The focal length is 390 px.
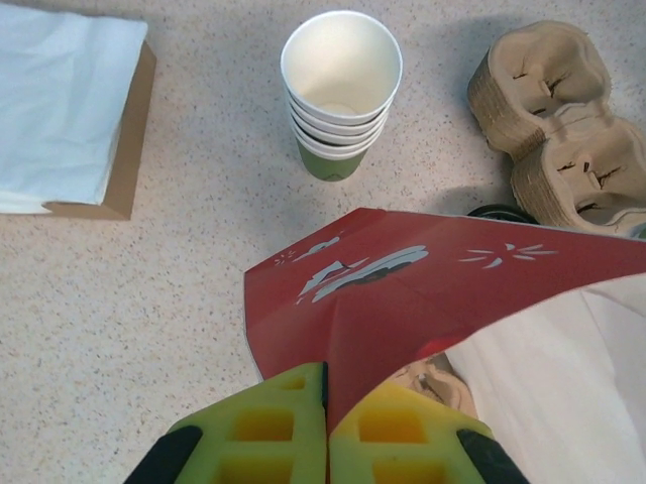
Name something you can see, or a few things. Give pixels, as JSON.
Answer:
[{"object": "bag", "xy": [404, 293]}]

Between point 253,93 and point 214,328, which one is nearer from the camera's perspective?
point 214,328

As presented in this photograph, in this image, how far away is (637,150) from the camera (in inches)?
14.01

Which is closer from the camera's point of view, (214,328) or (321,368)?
(321,368)

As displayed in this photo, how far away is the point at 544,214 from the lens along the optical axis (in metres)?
0.37

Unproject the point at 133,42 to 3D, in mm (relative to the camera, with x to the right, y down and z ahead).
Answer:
(-196, -206, 402)

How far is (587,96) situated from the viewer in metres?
0.38

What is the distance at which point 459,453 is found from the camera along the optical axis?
5.6cm

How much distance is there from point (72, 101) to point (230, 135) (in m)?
0.16

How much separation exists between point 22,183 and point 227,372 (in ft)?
0.88

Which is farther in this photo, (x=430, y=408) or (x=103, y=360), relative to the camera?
(x=103, y=360)

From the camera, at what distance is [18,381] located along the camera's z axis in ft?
1.28

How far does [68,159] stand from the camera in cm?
37.7

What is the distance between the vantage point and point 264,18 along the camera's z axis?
1.596ft

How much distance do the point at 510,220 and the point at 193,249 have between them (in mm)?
328

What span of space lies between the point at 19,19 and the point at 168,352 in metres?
0.38

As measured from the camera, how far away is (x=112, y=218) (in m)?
0.42

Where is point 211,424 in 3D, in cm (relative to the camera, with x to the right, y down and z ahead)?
(-1.8, 3.0, 6.4)
